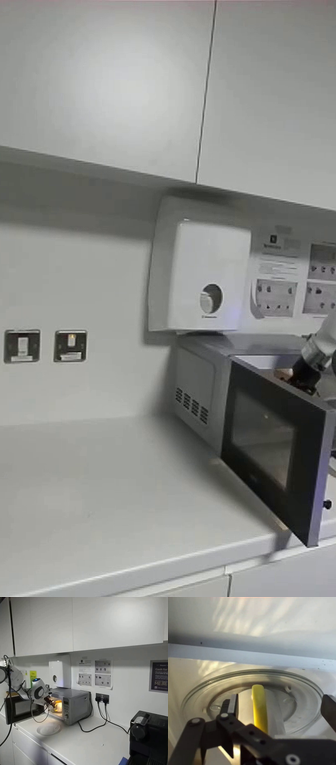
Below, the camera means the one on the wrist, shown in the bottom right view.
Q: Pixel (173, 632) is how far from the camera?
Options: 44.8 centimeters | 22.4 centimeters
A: 22.4 centimeters
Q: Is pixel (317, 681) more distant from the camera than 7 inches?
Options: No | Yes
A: Yes
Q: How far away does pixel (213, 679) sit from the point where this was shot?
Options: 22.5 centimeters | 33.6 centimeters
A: 22.5 centimeters
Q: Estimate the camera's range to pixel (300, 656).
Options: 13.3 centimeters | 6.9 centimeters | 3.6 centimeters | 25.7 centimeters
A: 25.7 centimeters
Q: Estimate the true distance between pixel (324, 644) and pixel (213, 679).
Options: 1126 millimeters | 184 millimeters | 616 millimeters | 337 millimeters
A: 184 millimeters
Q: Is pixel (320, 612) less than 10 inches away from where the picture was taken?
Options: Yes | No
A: Yes
